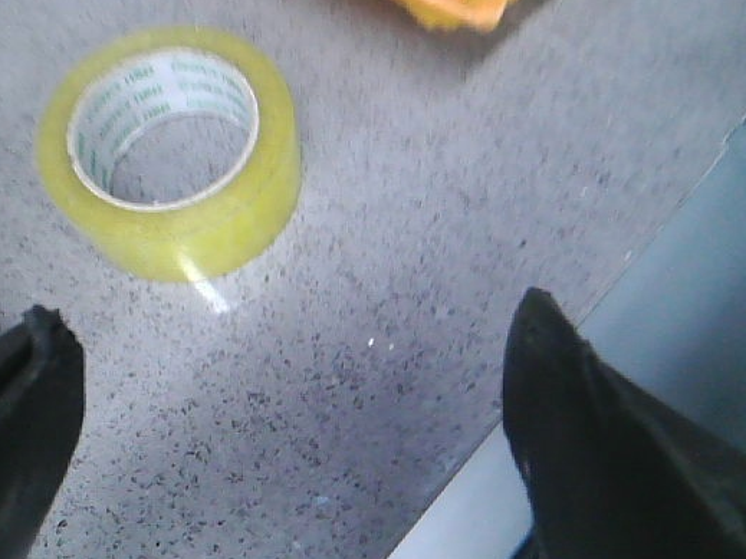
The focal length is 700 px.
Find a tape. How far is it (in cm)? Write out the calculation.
Position in the image: (154, 78)
Edges: (88, 59), (271, 242)
Apparent span = sqrt((271 - 88)^2 + (242 - 59)^2) = 259 px
Real span ≈ 11.7 cm
Distance = focal length * real span / apparent span = 700 * 11.7 / 259 = 31.6 cm
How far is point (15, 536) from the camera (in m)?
0.08
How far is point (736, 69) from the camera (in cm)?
34.4
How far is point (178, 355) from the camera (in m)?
0.30
